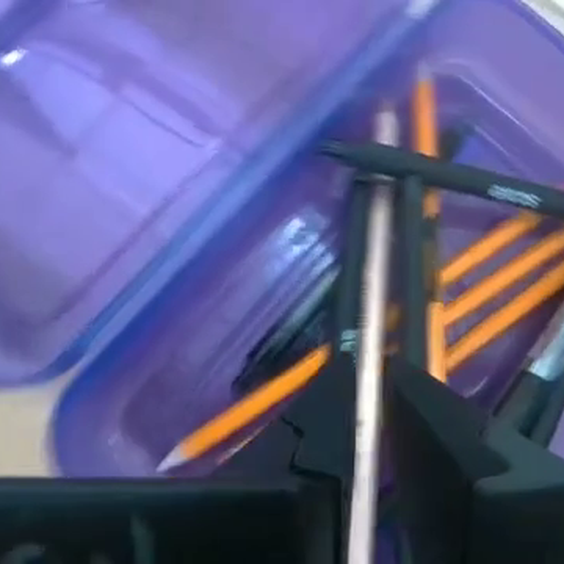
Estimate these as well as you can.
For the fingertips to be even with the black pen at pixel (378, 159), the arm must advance 7.9 cm.
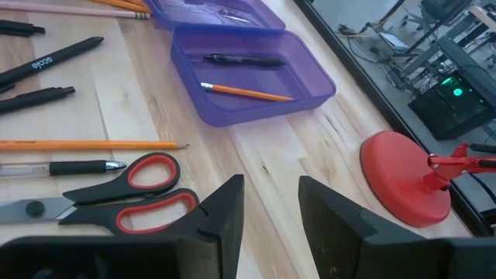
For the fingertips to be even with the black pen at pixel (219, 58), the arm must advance 27.1 cm.
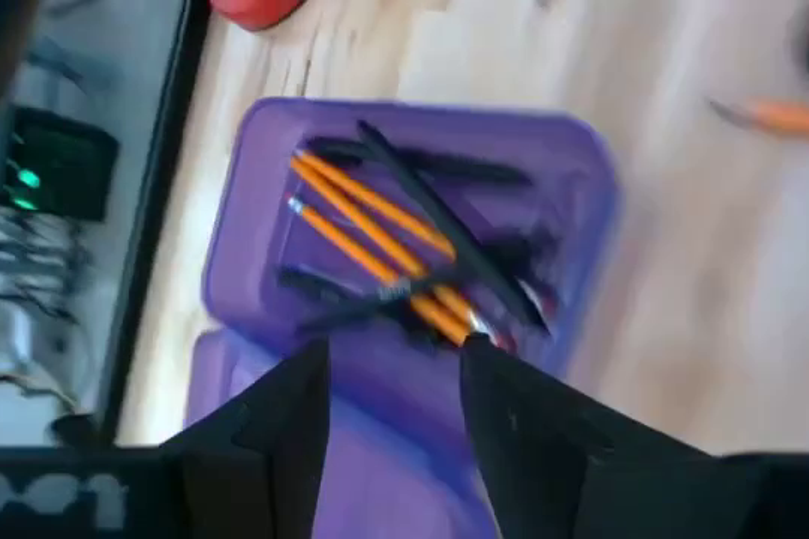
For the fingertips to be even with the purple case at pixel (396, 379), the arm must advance 11.3 cm.
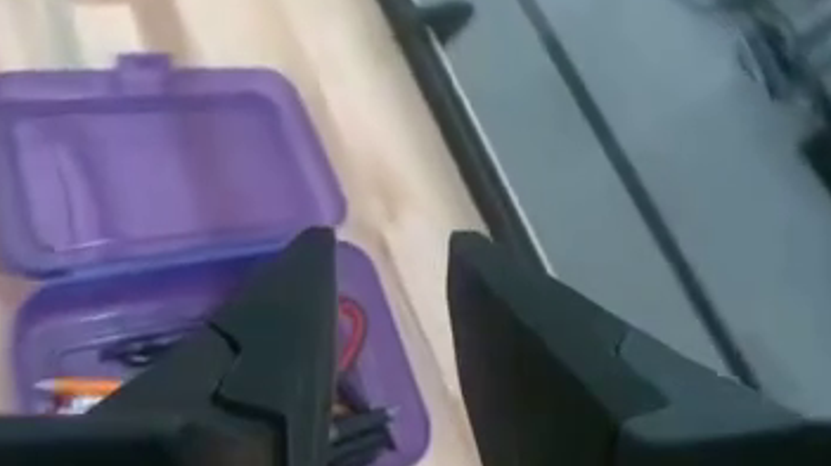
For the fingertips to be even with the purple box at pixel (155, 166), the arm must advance 35.5 cm.
